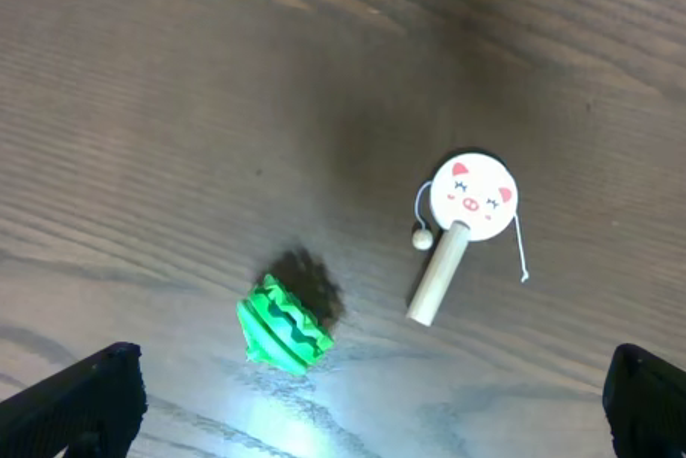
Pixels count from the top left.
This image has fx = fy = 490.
Query: In photo terms, if a rope tied to the pig-face rattle drum is pulled leftwards, does the pig-face rattle drum move away from the centre or toward the centre?
(a) toward the centre (b) away from the centre
Result: (a)
Query: To centre the pig-face rattle drum in the shot, which way should the camera pan, left or right?
(a) right (b) left
Result: (a)
